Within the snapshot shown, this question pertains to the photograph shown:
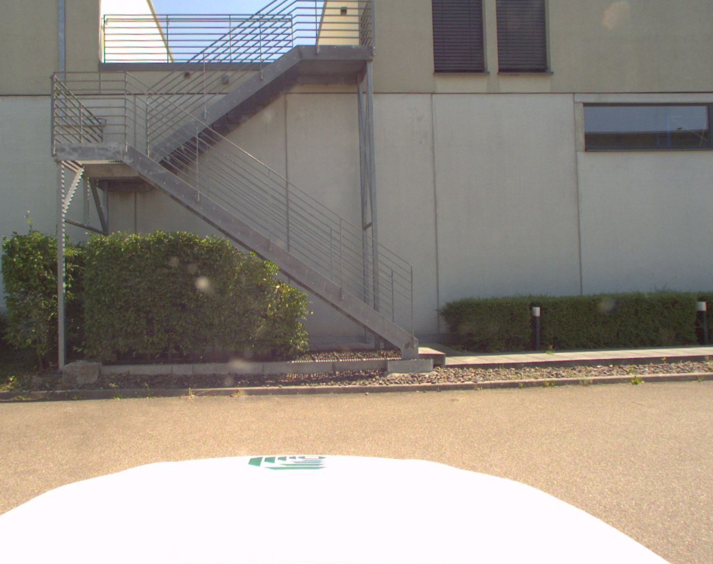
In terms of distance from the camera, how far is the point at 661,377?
7363mm

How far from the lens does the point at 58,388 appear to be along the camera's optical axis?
5813 millimetres

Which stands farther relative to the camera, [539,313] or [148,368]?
[539,313]

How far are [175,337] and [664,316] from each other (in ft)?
26.9

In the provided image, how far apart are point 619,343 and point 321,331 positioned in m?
5.10

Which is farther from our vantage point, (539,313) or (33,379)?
(539,313)

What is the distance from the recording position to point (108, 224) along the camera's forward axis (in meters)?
8.27

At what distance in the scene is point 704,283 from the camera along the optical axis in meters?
10.7

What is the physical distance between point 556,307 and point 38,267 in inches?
324

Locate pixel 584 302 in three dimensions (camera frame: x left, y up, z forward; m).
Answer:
(-3.74, -0.34, 8.87)

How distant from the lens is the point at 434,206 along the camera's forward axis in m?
9.68

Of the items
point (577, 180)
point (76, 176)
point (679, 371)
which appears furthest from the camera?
point (577, 180)

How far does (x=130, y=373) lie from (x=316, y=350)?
2.88m

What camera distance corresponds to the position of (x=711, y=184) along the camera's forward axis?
10.8 meters

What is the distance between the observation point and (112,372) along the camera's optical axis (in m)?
6.29

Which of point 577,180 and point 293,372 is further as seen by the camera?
point 577,180

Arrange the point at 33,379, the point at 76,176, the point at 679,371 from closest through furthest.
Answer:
1. the point at 33,379
2. the point at 679,371
3. the point at 76,176

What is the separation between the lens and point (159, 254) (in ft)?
20.8

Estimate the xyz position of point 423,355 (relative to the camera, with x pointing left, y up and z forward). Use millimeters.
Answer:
(-897, -1048, 7244)

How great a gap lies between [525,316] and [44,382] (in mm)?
7543

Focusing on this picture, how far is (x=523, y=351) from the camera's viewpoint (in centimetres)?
840

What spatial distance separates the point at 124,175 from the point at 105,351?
289 cm

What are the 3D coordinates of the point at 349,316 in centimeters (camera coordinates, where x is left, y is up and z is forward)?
(20, -55, 806)
